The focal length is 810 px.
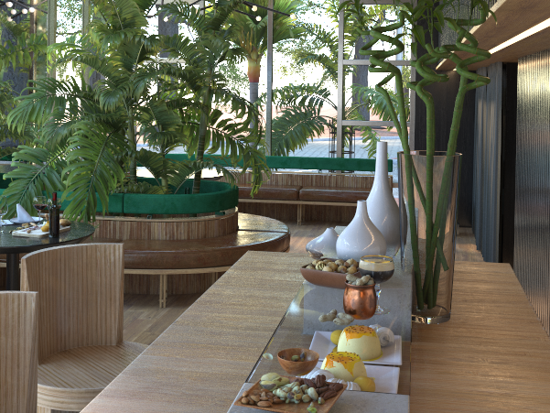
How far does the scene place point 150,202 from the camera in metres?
6.93

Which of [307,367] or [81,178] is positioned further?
[81,178]

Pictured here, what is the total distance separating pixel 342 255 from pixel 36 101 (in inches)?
211

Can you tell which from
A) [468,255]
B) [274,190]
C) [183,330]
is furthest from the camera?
[274,190]

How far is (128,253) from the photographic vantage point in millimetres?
6510

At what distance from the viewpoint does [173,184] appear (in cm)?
755

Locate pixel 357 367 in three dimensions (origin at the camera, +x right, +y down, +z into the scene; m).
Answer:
(0.17, 0.32, 1.71)

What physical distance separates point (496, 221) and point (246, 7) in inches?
200

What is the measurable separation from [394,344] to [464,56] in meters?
4.59

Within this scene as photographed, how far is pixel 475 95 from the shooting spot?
1032cm

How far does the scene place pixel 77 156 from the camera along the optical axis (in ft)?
22.0

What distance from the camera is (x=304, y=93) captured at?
10926 millimetres

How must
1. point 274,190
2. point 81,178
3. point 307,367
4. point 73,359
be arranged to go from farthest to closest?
point 274,190 > point 81,178 > point 73,359 > point 307,367

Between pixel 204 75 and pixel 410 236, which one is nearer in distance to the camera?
pixel 410 236

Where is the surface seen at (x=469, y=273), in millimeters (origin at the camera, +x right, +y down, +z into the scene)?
(763, 258, 3250)

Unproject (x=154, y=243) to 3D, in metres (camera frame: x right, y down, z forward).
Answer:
(-0.99, 0.29, 6.80)

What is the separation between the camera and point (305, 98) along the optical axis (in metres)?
10.9

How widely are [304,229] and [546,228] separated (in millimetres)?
5519

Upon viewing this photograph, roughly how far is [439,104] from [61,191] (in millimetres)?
5336

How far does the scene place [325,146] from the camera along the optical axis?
1098 cm

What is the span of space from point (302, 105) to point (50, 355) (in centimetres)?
803

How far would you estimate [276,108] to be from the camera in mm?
11022

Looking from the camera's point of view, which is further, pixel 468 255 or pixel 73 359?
pixel 468 255
